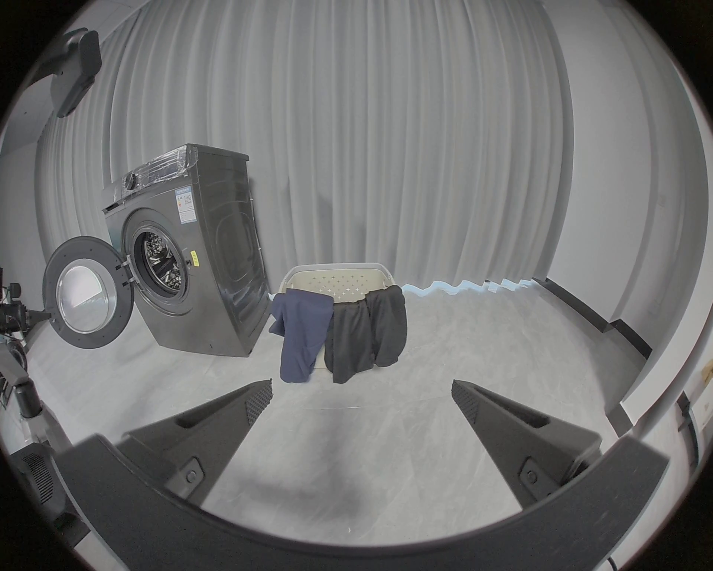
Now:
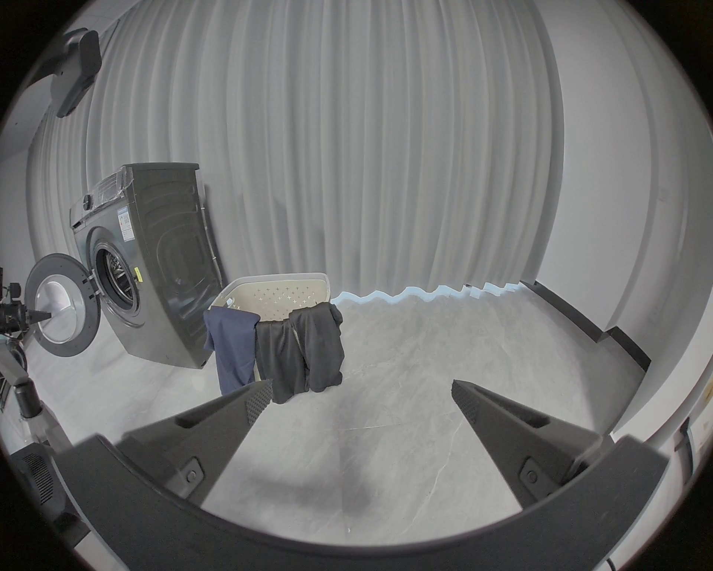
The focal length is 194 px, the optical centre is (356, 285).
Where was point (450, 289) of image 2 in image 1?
[472, 284]
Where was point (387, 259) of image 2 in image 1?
[419, 255]
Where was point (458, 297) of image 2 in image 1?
[479, 291]
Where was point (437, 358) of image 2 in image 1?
[470, 342]
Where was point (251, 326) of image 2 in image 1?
[330, 307]
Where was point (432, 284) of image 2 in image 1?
[458, 278]
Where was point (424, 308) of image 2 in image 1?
[451, 300]
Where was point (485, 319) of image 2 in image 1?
[505, 310]
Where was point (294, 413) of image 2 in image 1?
[354, 391]
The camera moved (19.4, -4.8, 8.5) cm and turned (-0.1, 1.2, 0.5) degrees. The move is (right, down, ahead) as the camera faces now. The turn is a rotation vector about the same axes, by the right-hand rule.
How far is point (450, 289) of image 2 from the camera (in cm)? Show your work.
Same point in image 1: (472, 284)
Lens distortion: too large to triangulate
Estimated depth ≈ 131.8 cm
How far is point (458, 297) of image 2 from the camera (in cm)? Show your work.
Same point in image 1: (479, 291)
Lens distortion: too large to triangulate
Estimated depth ≈ 121.9 cm
